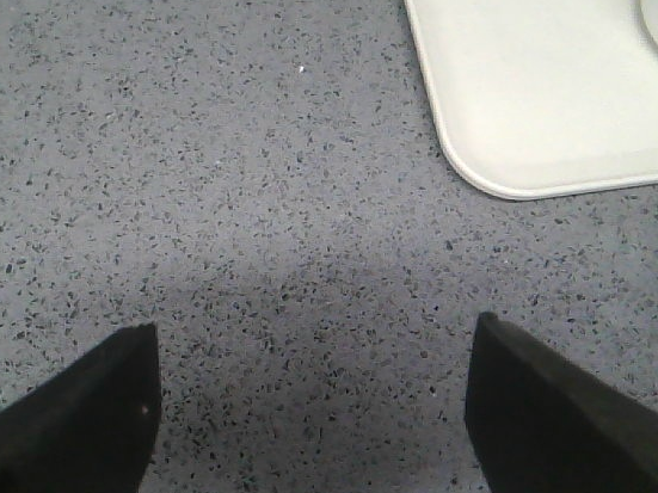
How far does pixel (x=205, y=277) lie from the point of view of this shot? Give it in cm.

about 24 centimeters

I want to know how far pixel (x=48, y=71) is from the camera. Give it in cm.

about 26 centimeters

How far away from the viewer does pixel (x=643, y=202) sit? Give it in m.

about 0.27 meters

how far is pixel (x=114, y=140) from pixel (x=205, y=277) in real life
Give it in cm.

about 8 centimeters

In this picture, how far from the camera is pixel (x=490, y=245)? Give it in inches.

about 10 inches

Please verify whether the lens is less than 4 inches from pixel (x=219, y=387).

nope

